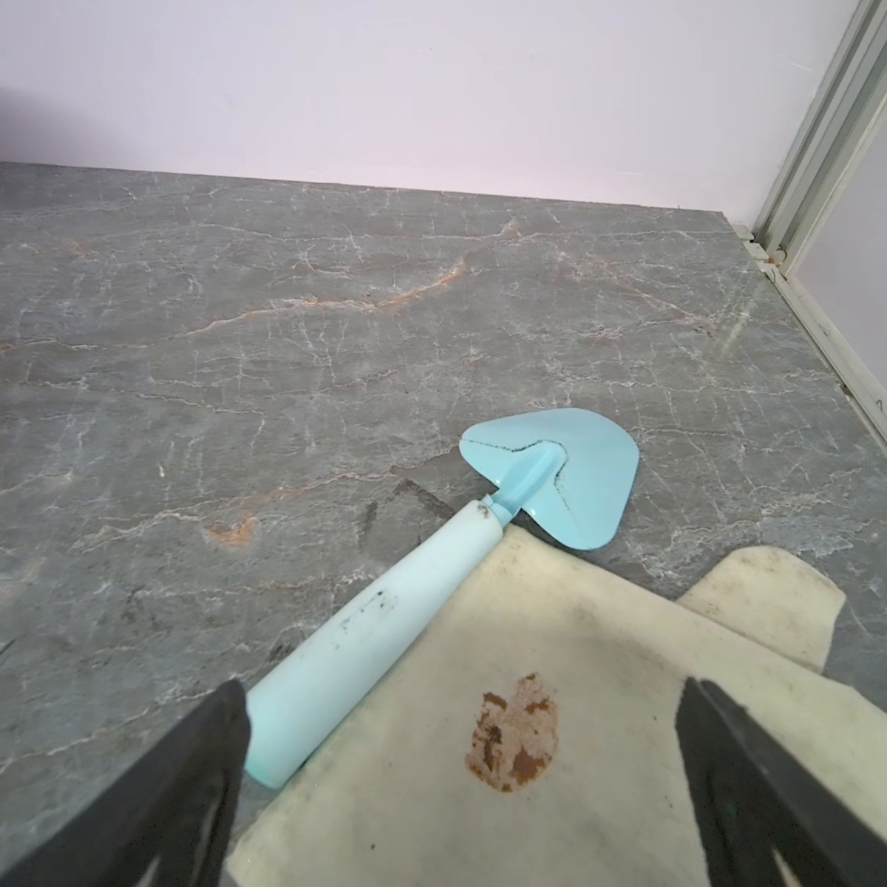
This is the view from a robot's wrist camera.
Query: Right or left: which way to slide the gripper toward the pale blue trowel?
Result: right
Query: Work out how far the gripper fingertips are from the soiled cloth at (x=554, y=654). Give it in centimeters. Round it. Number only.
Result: 8
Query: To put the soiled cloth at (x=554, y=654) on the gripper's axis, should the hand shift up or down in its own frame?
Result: down
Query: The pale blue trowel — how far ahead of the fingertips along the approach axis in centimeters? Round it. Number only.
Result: 12
